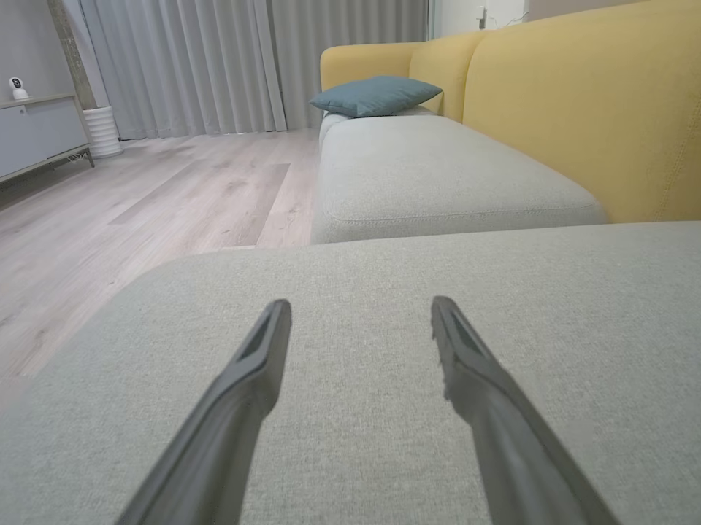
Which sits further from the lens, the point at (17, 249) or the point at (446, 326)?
the point at (17, 249)
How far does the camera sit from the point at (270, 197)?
1.81 meters
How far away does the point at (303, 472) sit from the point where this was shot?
0.20 meters
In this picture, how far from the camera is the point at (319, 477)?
0.20 meters
